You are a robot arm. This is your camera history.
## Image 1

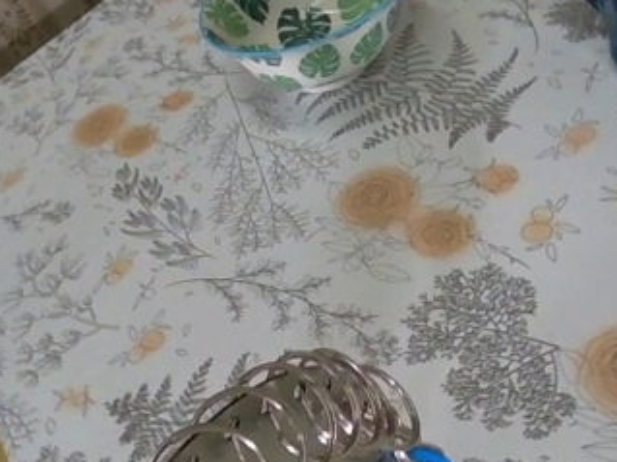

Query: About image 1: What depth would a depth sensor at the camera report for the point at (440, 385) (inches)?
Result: 11.7 inches
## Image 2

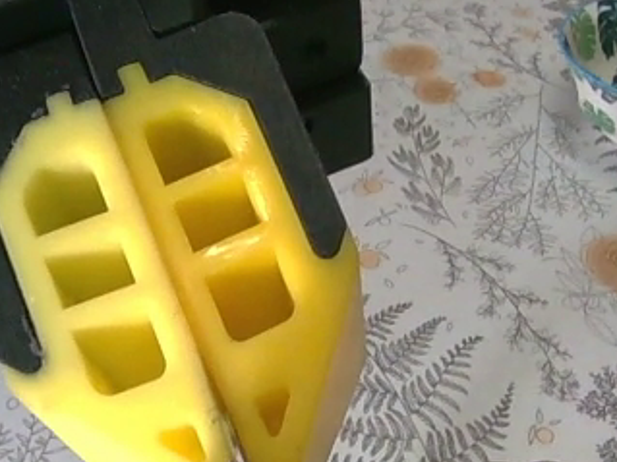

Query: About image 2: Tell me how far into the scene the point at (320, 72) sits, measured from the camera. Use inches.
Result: 6.2 inches
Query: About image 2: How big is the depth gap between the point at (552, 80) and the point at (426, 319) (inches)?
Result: 5.7 inches
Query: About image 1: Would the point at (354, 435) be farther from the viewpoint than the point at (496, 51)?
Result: No
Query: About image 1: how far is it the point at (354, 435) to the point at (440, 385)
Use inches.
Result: 6.8 inches
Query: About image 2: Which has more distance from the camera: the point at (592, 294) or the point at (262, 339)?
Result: The point at (592, 294)
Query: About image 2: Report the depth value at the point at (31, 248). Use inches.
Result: 4.0 inches
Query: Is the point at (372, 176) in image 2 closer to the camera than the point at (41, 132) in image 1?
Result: Yes
